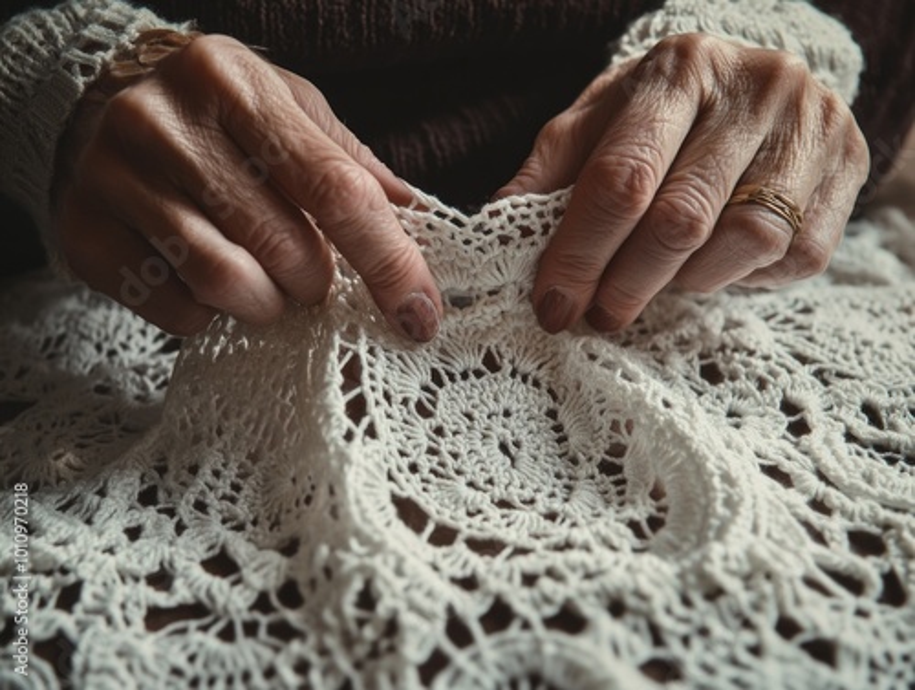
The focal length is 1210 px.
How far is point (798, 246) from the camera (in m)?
0.330
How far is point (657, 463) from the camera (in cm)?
28.7
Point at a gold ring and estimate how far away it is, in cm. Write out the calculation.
Position in the image: (771, 204)
Edge pixels: (738, 187), (802, 220)
Apparent size = √((802 − 738)² + (220 − 187)²) = 72 px
Physical size ≈ 1.9 cm
Distance = focal length × physical size ÷ apparent size = 1210 × 1.9 ÷ 72 = 31.9 cm
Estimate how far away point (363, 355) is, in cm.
29.7
